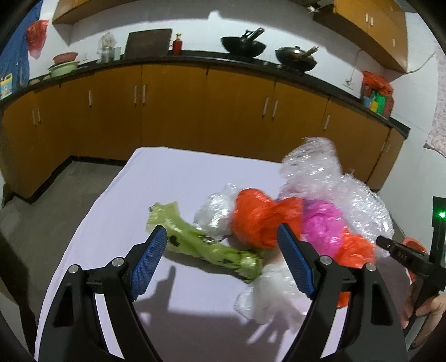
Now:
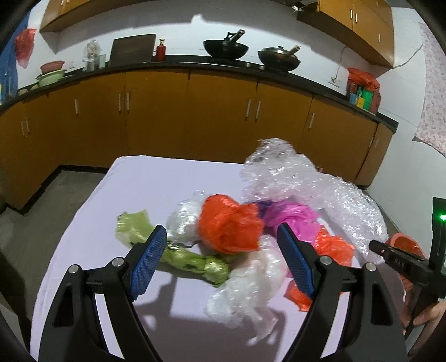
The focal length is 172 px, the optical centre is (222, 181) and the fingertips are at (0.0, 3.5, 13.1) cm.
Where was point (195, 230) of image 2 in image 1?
[228, 224]
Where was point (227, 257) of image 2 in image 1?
[262, 252]
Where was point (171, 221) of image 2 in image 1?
[202, 214]
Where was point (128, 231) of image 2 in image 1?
[163, 223]
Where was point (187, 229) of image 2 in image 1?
[220, 223]
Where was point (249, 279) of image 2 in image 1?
[284, 274]
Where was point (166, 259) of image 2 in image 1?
[202, 253]
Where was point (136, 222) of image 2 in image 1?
[170, 214]
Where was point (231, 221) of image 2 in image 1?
[277, 214]
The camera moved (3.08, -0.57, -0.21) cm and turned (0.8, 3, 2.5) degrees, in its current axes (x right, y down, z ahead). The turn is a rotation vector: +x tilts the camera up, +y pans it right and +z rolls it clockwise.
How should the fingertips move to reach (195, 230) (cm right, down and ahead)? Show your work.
Match in image 1: (228, 224)
Lens distortion: small
Without the rotation = (228, 224) rotated by (-0.8, -3, -2.5) degrees = (221, 226)
Shift in x = 221 - 195 = 26 px
Pixels from centre = 221 - 222 = -1 px
Depth = (focal length * move right - pixels from centre * move ahead) / shift = (172 * 3.08 - (-1) * (-0.21)) / 26 = (529.76 - 0.21) / 26 = 529.55 / 26 = 20.4 cm
Right of the camera ~ -3.4 cm
Down from the camera ~ 6.1 cm
Offset = (right, down, depth) - fingertips = (-3.4, 6.1, 20.4) - (0.0, 3.5, 13.1) = (-3.4, 2.6, 7.3) cm
Between the fingers? no
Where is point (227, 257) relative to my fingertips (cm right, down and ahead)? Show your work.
Match in image 1: (262, 252)
Lens distortion: too large to triangulate
Depth by eye ~ 17.2 cm
Right of the camera ~ 0.5 cm
Down from the camera ~ 8.3 cm
Offset = (right, down, depth) - fingertips = (0.5, 8.3, 17.2) - (0.0, 3.5, 13.1) = (0.5, 4.8, 4.1) cm
Between the fingers? no
